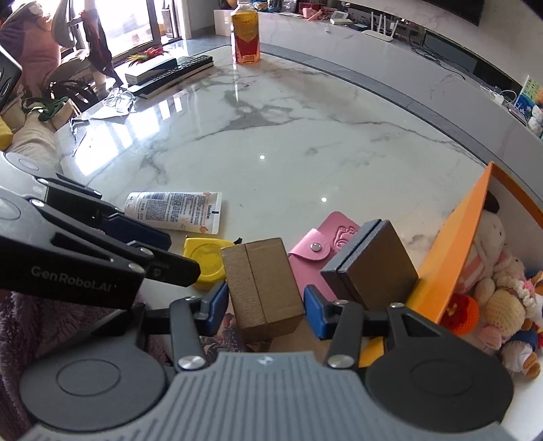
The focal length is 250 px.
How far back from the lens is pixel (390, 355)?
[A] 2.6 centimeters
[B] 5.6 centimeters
[B] 5.6 centimeters
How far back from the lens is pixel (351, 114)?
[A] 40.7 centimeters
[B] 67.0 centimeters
[A] 40.7 centimeters
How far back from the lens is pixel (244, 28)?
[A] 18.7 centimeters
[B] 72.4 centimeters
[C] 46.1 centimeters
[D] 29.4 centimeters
[C] 46.1 centimeters
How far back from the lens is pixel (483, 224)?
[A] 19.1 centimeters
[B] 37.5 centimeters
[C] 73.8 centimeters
[A] 19.1 centimeters
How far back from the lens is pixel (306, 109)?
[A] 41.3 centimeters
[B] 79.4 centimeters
[A] 41.3 centimeters
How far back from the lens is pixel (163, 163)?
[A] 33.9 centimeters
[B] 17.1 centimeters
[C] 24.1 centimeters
[A] 33.9 centimeters
